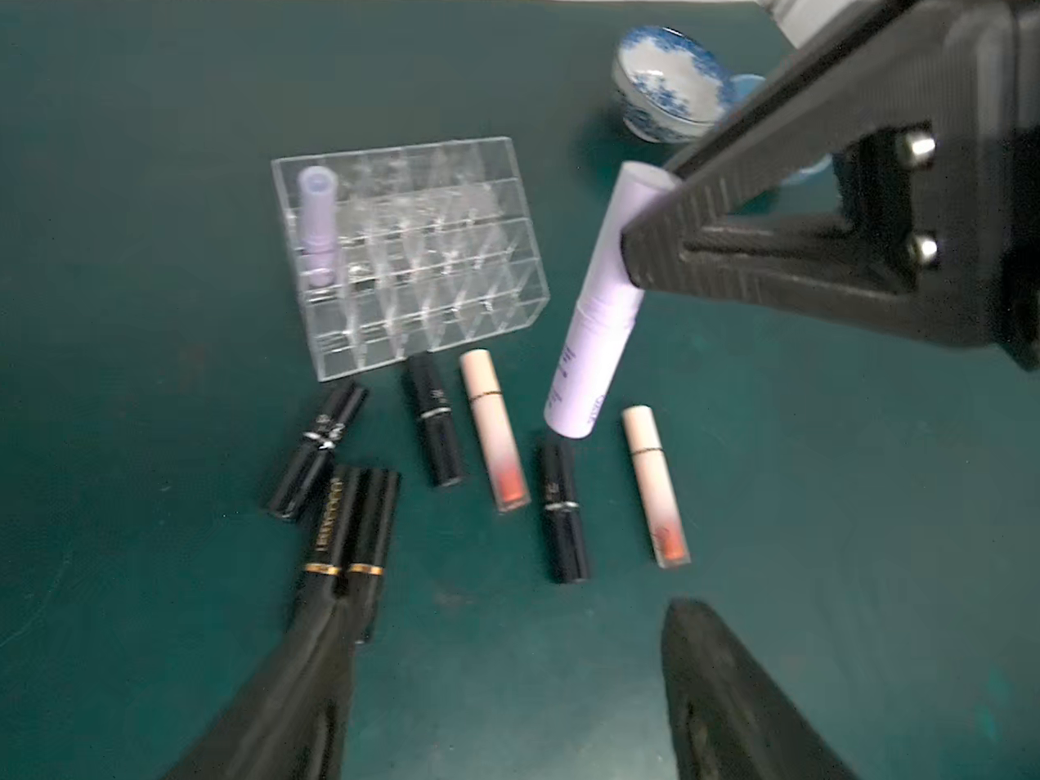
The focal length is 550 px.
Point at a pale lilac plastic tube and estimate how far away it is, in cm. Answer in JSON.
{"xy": [608, 300], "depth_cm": 15.0}
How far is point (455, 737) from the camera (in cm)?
26.6
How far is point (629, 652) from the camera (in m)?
0.308
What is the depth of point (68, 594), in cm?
24.5
